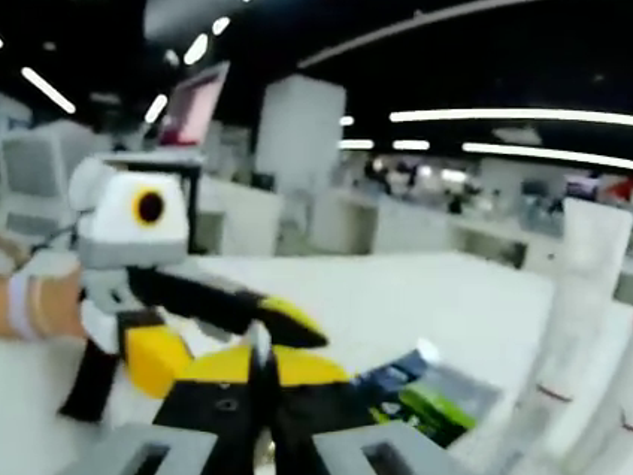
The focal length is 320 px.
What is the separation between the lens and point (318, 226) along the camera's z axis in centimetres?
358.0

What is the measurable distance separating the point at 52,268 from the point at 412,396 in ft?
1.89

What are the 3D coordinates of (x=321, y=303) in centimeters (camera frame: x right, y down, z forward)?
(0.9, 9.5, 45.0)

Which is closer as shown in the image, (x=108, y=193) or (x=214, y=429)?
(x=214, y=429)

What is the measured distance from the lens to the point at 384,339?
36.3 centimetres

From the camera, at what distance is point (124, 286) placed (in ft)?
0.56

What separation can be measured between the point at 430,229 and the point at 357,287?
89.56 inches

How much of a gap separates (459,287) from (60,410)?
668mm

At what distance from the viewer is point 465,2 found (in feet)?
6.64

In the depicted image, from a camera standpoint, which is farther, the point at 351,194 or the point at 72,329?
the point at 351,194

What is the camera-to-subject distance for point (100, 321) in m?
0.14

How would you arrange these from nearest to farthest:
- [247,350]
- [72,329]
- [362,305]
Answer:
[247,350] → [72,329] → [362,305]

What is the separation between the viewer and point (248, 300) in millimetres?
188

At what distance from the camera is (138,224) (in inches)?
7.29

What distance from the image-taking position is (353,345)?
34.3cm

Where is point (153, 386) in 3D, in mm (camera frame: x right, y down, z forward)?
(-70, 69, 118)

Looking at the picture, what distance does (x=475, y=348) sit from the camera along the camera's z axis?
1.159ft

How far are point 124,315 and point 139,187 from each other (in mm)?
88

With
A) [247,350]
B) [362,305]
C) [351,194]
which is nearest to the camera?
[247,350]

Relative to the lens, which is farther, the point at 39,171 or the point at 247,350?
the point at 39,171

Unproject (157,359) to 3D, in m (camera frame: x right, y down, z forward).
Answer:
(-0.066, 0.054, 0.117)

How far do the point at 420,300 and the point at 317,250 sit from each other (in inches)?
115.97

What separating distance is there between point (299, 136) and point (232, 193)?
2224mm
